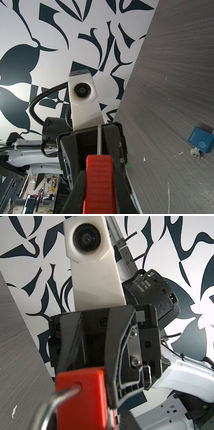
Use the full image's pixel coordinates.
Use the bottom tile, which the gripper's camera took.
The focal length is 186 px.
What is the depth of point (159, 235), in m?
0.711
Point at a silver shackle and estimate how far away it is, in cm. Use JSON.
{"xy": [44, 422], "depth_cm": 6.7}
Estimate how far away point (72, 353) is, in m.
0.115
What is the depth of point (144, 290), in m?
0.234
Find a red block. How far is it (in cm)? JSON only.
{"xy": [81, 424], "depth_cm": 7.7}
